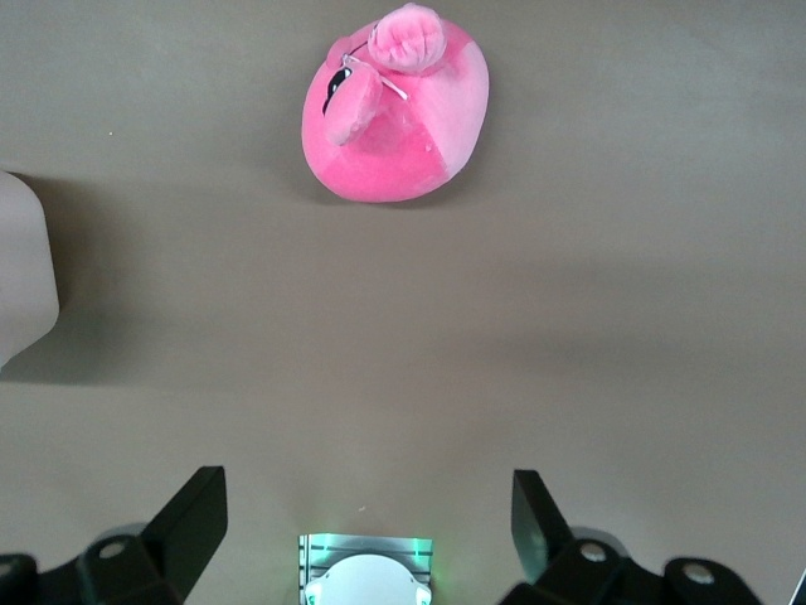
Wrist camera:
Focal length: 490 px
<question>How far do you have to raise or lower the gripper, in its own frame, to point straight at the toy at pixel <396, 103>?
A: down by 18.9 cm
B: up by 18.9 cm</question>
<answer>B</answer>
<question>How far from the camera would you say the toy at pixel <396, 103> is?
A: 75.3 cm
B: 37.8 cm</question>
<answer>B</answer>
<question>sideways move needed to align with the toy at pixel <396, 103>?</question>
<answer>Right by 0.5 cm.</answer>
